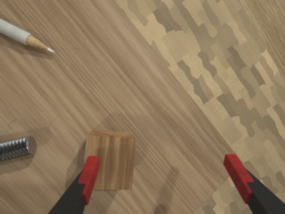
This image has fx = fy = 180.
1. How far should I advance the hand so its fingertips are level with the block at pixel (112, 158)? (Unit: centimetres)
approx. 0.7 centimetres
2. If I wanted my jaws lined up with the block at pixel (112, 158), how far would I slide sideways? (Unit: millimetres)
left 35 millimetres
